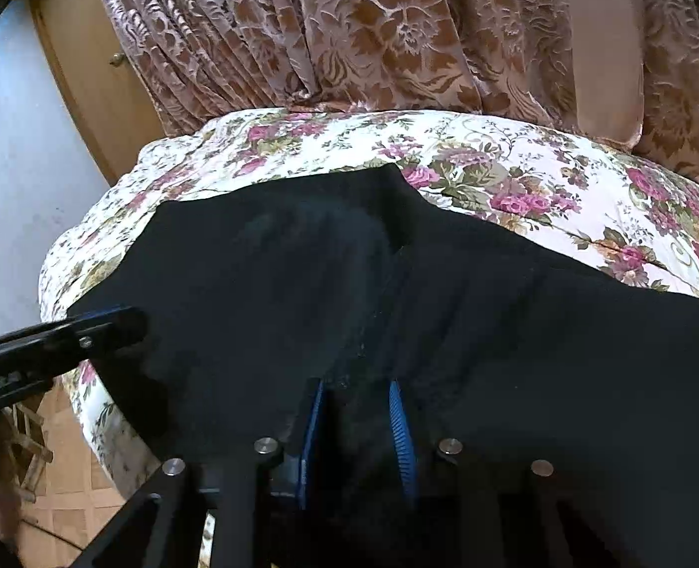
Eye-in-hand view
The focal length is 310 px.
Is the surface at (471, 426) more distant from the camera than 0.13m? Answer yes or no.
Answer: no
